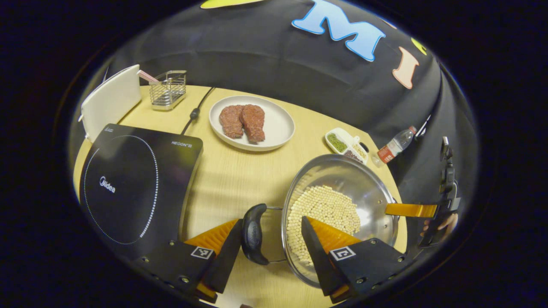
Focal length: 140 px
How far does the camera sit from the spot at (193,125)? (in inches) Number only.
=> 10.9
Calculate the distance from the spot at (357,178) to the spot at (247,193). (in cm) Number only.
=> 23.6
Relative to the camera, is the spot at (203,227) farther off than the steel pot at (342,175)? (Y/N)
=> N.
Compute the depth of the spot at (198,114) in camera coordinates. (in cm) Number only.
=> 27.8
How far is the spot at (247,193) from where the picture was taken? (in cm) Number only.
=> 22.1
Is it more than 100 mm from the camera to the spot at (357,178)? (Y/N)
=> Y.
